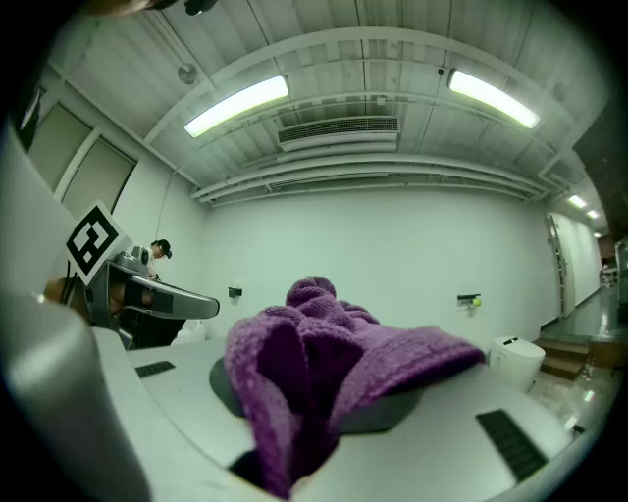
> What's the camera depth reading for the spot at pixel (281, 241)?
It's about 199 cm away.
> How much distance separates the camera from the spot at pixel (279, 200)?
About 219 cm from the camera.
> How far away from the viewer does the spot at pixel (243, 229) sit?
I'd estimate 222 cm.
